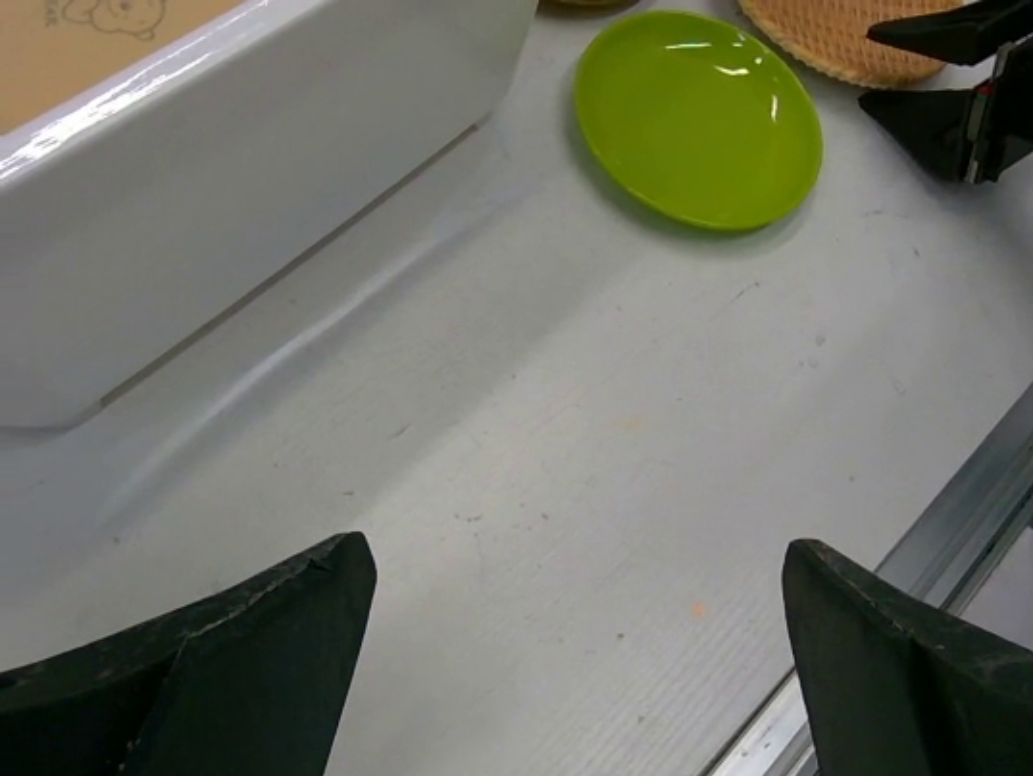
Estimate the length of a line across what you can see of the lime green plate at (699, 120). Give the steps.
Real span ≈ 15.3 cm
Edges: (580, 60), (816, 178)
Span in pixels = √((816 − 580)² + (178 − 60)²) = 264 px
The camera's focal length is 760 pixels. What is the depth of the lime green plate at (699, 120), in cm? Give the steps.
Depth = focal length × real span / span in pixels = 760 × 15.3 / 264 = 44.0 cm
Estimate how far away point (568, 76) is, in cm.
44.0
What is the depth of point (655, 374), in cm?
39.6
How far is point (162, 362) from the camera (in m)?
0.337
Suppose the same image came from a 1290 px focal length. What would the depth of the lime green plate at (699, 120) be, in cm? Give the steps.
Depth = focal length × real span / span in pixels = 1290 × 15.3 / 264 = 74.8 cm
